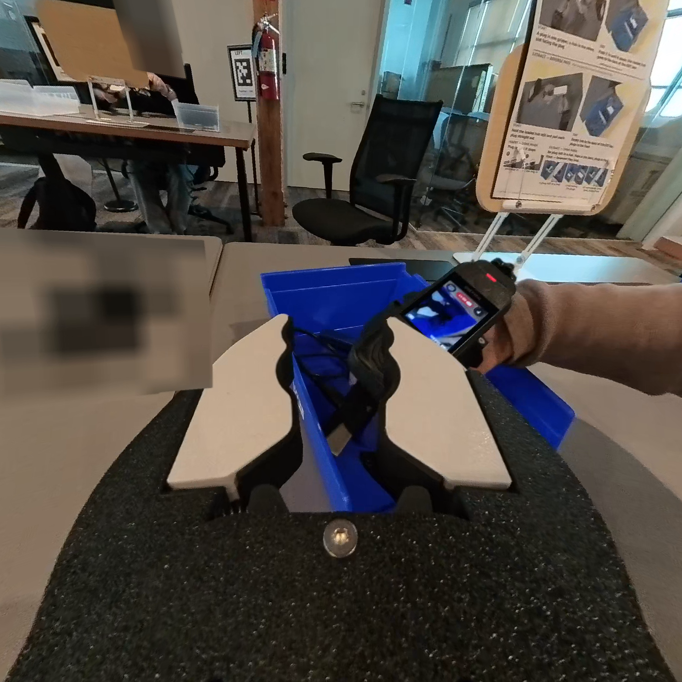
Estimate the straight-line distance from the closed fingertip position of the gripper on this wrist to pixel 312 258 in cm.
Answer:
52.4

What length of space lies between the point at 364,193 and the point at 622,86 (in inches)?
53.78

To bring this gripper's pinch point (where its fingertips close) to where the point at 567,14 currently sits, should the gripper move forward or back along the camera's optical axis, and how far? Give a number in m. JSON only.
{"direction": "forward", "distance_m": 0.291}

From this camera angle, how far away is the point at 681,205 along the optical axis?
309.6 cm

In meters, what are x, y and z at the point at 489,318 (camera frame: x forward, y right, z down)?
(0.168, 0.087, -0.013)

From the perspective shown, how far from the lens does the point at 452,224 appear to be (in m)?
3.164

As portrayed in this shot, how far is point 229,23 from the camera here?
8.543 feet

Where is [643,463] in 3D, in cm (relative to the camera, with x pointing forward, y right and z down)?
(33.0, 34.9, 14.1)

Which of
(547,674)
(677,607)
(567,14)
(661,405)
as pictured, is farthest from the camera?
(567,14)

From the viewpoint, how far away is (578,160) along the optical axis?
0.535 meters

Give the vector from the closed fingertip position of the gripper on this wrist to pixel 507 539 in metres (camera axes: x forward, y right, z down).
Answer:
(-0.091, 0.031, 0.046)

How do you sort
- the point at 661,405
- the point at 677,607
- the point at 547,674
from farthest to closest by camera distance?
the point at 661,405 > the point at 677,607 > the point at 547,674

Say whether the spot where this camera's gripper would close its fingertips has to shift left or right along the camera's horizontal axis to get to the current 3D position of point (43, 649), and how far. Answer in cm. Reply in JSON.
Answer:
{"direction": "left", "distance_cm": 4.1}

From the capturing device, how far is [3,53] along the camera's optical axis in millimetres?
2605

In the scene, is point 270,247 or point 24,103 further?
point 24,103

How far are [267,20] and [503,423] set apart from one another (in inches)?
100.21

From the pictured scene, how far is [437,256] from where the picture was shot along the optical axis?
720 millimetres

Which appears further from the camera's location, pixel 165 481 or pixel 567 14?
pixel 567 14

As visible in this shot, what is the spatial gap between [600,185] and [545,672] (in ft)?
2.664

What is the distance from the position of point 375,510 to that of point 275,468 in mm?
233

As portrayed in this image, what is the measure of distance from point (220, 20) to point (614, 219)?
4671mm

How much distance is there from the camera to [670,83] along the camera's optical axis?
3.328 m

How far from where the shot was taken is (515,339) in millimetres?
233

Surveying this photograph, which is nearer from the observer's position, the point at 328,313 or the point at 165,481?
the point at 165,481

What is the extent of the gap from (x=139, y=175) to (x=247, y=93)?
120.3 cm

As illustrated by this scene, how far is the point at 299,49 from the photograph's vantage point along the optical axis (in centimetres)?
280.5

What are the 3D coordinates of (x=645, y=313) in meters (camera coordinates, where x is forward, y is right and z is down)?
(0.230, 0.245, -0.022)
